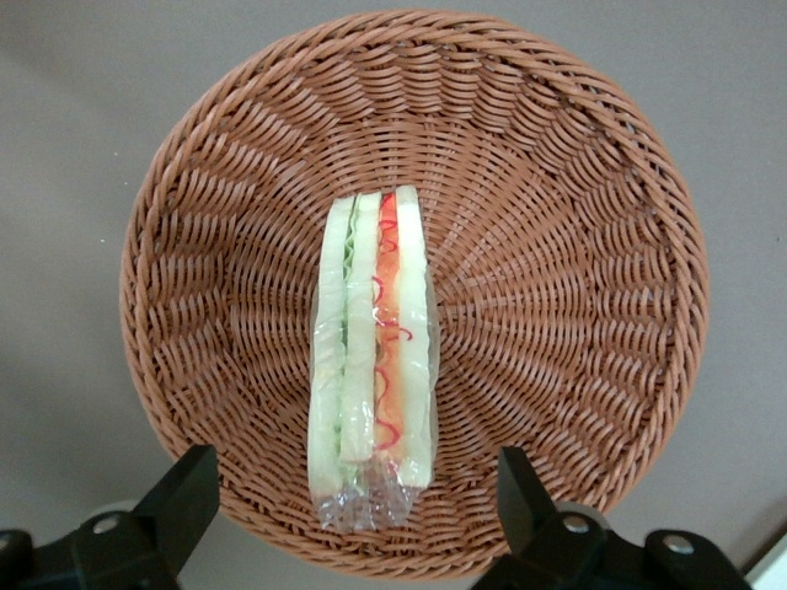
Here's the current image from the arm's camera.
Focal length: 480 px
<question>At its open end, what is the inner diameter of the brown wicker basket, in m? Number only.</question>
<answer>0.271</answer>
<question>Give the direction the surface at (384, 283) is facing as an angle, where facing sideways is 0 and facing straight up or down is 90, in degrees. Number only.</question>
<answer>49</answer>
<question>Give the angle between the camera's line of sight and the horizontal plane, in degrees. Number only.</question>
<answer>79</answer>
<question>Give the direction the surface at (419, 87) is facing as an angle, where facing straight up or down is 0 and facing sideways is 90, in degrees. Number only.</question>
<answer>64</answer>
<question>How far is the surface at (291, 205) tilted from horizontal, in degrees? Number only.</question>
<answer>3</answer>
